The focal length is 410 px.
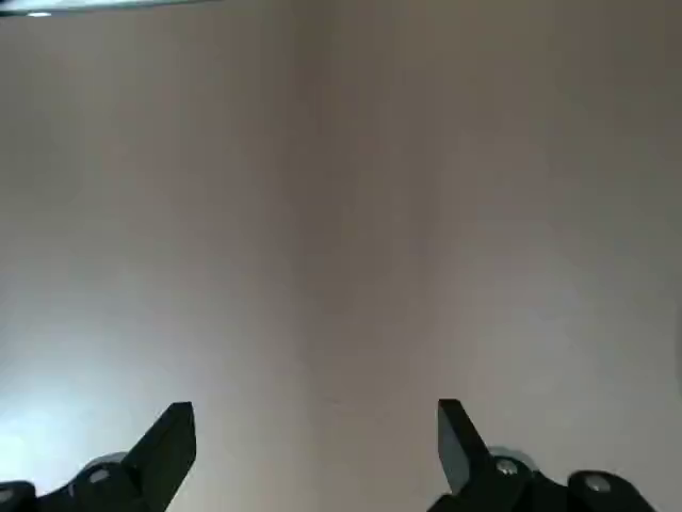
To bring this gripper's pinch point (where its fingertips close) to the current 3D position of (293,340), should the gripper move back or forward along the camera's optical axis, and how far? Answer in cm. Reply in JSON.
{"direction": "forward", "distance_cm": 16.1}

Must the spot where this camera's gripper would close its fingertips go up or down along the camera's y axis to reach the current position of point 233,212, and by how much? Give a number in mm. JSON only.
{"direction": "up", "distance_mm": 88}

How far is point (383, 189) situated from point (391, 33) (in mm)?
116

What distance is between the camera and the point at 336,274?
12.41 inches

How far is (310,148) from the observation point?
308mm

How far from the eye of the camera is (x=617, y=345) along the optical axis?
330 millimetres

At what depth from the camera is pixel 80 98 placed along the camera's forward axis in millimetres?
298

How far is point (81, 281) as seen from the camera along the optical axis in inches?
12.05

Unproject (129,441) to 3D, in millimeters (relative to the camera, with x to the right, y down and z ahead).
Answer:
(-164, 141, 316)

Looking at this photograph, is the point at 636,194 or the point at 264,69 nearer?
the point at 264,69

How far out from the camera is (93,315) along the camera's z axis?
0.308m

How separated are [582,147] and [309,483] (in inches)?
13.37

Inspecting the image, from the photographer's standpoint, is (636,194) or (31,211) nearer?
(31,211)

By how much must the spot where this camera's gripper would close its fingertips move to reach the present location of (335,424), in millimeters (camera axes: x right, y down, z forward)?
(3, 76, 167)

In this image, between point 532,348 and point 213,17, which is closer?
point 213,17

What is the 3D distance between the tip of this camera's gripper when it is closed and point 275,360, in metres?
0.169

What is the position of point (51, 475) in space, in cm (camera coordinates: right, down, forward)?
(-22.3, 16.7, 31.5)

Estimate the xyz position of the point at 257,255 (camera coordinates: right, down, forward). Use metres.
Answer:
(-0.064, -0.002, 0.311)

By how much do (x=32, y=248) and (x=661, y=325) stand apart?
492mm

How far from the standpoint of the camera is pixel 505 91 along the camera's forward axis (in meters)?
0.313

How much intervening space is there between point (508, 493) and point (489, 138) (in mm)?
279

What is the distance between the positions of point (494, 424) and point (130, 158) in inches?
13.70

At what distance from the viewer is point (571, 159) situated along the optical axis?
1.046 ft

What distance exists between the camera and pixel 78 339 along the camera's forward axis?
12.16 inches

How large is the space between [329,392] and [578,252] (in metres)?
0.224
